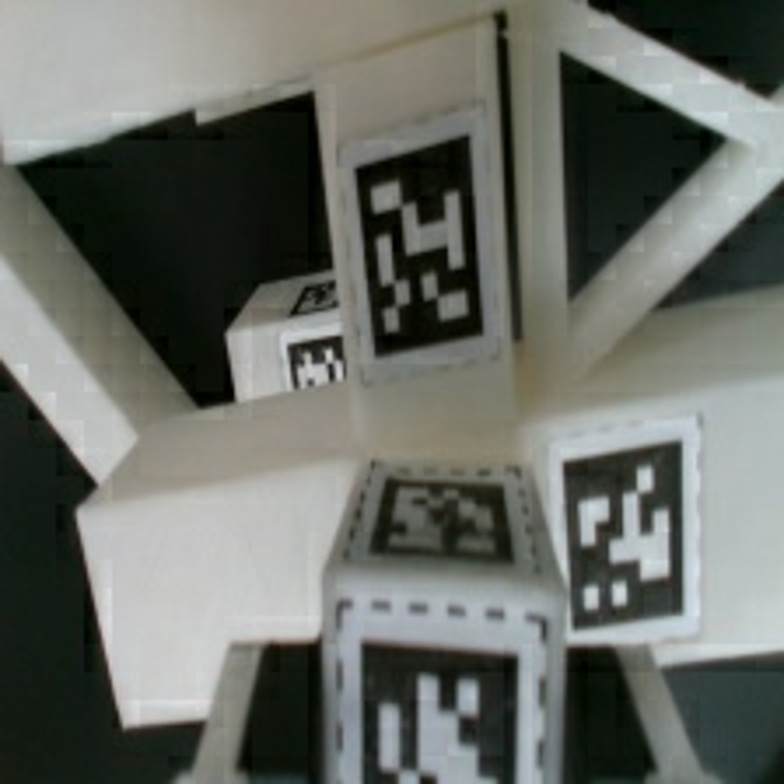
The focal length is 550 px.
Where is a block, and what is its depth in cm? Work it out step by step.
Pixel: (442, 645)
Edge pixels: (327, 623), (561, 623)
Apparent span = 561 - 327 = 234 px
Physical span ~ 2.7 cm
Depth = focal length * physical span / apparent span = 550 * 2.7 / 234 = 6.3 cm
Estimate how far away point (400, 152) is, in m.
0.096
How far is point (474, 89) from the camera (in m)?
0.093
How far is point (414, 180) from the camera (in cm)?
9.7
